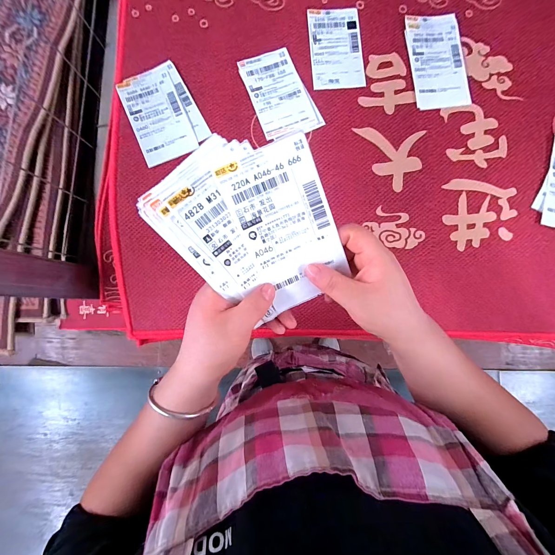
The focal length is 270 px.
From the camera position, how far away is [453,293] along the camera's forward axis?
39.0cm

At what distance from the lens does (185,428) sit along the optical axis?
0.811 feet

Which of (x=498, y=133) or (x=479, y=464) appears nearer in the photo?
(x=479, y=464)

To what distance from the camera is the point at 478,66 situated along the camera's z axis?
1.293 ft

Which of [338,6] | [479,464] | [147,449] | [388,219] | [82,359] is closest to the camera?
[479,464]

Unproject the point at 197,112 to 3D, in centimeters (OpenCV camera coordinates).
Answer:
(-11.3, -23.4, 38.6)

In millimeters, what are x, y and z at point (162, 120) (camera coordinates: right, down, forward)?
(-162, -221, 384)

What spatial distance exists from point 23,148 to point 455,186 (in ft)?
2.264

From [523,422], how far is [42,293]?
0.578 meters

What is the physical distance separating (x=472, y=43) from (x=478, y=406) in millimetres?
494

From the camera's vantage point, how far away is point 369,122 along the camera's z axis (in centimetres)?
38.5

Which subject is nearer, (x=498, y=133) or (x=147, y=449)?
(x=147, y=449)

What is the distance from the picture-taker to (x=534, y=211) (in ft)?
1.211

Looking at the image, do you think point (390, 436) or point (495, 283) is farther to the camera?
point (495, 283)

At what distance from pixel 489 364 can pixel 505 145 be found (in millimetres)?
1105

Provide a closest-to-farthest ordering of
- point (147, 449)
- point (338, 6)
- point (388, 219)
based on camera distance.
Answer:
point (147, 449)
point (388, 219)
point (338, 6)

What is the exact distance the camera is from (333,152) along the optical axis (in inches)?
14.94

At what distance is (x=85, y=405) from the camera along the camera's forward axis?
121.4cm

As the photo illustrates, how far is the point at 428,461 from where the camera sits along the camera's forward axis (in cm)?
18.9

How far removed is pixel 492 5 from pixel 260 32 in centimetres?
34.7

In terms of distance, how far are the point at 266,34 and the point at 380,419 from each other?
517mm

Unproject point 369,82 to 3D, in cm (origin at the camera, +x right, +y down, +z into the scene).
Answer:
(13.2, -28.1, 39.2)

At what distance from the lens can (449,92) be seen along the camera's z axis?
389 millimetres
